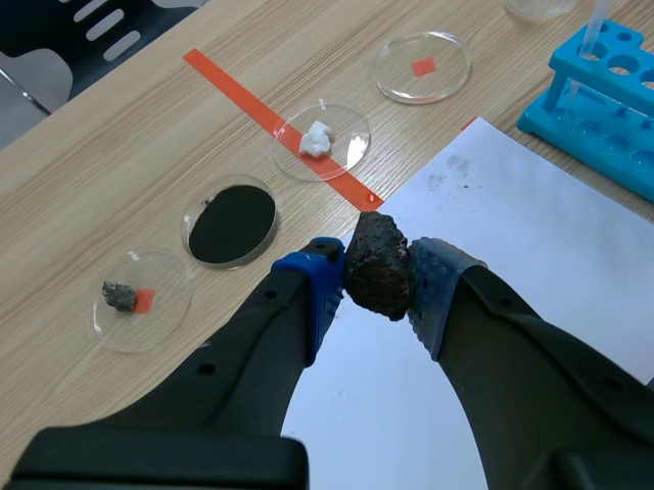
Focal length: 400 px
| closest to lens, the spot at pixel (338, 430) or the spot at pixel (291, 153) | The spot at pixel (338, 430). |
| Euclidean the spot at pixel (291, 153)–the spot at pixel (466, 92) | 7 inches. |
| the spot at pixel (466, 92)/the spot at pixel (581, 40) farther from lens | The spot at pixel (466, 92). |
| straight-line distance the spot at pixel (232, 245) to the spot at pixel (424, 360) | 7 inches. |
